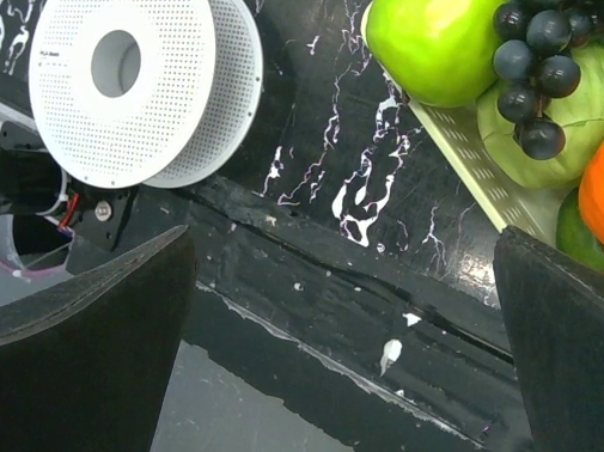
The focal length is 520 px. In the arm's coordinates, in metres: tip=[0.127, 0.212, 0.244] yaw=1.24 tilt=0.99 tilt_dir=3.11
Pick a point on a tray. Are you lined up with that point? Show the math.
Tray: pixel (470, 171)
Going straight down, the gripper lands at: (480, 212)
Error right in the image: about 0.008 m
Error up in the image: about 0.026 m
Image right, in the arm's axes = (cos(yaw), sin(yaw)) = (cos(1.24), sin(1.24)) = (0.325, 0.946)
Image up, in the arm's axes = (-sin(yaw), cos(yaw)) = (-0.946, 0.325)
Move = error right * image right + error up * image up = 0.008 * (0.325, 0.946) + 0.026 * (-0.946, 0.325) = (-0.022, 0.016) m
Target = tip + move = (0.127, 0.212) + (-0.022, 0.016) = (0.105, 0.228) m
Distance to move = sqrt((-0.022)^2 + 0.016^2) = 0.027 m
Lined up (within 0.02 m)? 0.027 >= 0.02, so no
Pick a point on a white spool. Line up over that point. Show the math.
White spool: pixel (182, 26)
Going straight down, the gripper lands at: (480, 212)
Error right in the image: about -0.202 m
Error up in the image: about 0.140 m
Image right, in the arm's axes = (cos(yaw), sin(yaw)) = (cos(1.24), sin(1.24)) = (0.325, 0.946)
Image up, in the arm's axes = (-sin(yaw), cos(yaw)) = (-0.946, 0.325)
Move = error right * image right + error up * image up = -0.202 * (0.325, 0.946) + 0.140 * (-0.946, 0.325) = (-0.198, -0.146) m
Target = tip + move = (0.127, 0.212) + (-0.198, -0.146) = (-0.071, 0.066) m
Distance to move = sqrt((-0.198)^2 + (-0.146)^2) = 0.246 m
Lined up already (within 0.02 m)? 0.246 >= 0.02, so no
